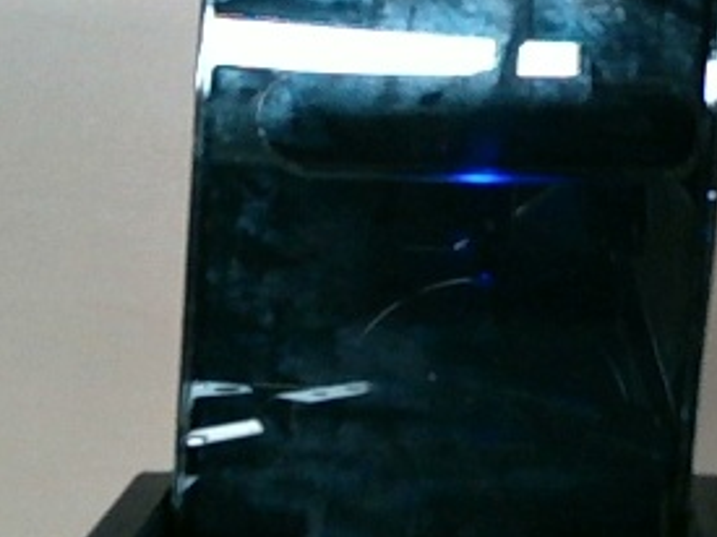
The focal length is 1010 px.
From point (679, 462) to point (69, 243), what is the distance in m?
0.238

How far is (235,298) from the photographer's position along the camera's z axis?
14.3 centimetres

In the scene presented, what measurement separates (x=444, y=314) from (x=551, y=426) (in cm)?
2.1

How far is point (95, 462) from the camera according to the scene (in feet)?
1.157

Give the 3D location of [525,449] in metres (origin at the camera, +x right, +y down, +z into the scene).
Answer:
(0.023, 0.025, 0.140)

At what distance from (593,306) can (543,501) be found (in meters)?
0.028

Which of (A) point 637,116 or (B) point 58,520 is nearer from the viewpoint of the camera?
(A) point 637,116

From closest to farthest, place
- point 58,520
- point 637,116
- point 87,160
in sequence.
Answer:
point 637,116 → point 87,160 → point 58,520

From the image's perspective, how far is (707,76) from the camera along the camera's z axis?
0.131 meters

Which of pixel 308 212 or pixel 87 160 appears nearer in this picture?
pixel 308 212

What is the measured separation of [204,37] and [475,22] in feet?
0.122

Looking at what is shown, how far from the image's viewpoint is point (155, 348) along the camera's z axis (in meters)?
0.338

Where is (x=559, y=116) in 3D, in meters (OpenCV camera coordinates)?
(0.027, -0.021, 0.134)

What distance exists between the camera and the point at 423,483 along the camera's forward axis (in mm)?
142

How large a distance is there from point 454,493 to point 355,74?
0.193 feet

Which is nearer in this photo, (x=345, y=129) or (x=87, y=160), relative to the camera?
(x=345, y=129)

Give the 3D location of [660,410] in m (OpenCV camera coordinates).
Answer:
(0.042, 0.020, 0.138)

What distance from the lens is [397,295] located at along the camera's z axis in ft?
0.457

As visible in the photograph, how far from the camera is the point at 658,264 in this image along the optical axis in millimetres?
135

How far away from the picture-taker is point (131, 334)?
338 mm

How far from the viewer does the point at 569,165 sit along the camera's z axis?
0.135 metres

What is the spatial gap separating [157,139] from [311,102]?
7.46 inches

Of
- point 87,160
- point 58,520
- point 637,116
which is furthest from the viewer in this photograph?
point 58,520
